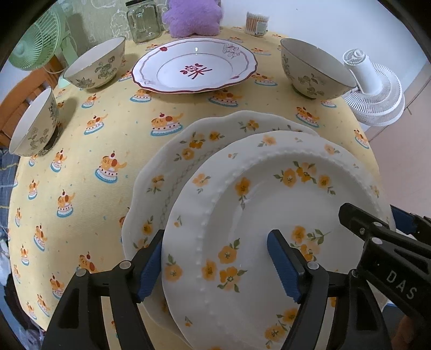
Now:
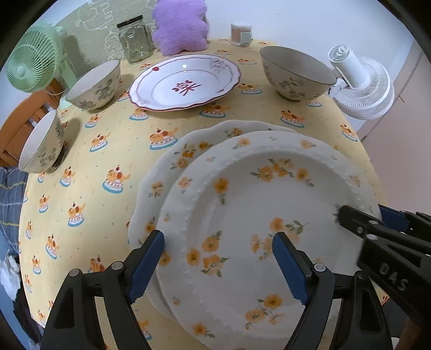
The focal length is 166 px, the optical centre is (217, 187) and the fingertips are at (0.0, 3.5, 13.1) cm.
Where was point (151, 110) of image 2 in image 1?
[155, 91]
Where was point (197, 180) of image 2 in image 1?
[216, 178]
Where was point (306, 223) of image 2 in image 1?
[327, 232]
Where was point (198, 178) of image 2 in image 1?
[218, 176]
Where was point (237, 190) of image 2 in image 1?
[258, 193]
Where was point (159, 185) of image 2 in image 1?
[160, 179]
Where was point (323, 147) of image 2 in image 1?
[346, 154]
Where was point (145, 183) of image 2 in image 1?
[143, 175]
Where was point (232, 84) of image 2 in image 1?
[248, 72]
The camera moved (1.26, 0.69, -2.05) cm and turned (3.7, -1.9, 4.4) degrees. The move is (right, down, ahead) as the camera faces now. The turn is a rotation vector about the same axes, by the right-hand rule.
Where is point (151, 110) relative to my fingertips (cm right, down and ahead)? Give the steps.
Same point in image 1: (155, 91)
Lens distortion: too large to triangulate
Depth by eye ~ 18.0 cm
Right of the camera ~ -8.3 cm
Down from the camera ~ -9.8 cm
From the fingertips = (right, down, depth) - fingertips = (-8.3, -9.8, 18.0) - (0.0, 3.5, 13.1) = (-8.3, -13.3, 4.9) cm
If I closed now, would that point be between the fingertips? no
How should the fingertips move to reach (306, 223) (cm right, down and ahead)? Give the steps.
Same point in image 1: (327, 232)
Lens distortion: too large to triangulate
Depth by eye ~ 13.7 cm
Right of the camera ~ 8.4 cm
Down from the camera ~ 3.3 cm
From the fingertips = (right, down, depth) - fingertips = (8.4, 3.3, 13.7) - (0.0, 3.5, 13.1) = (8.4, -0.2, 0.6) cm
If I closed now, would that point be between the fingertips? no
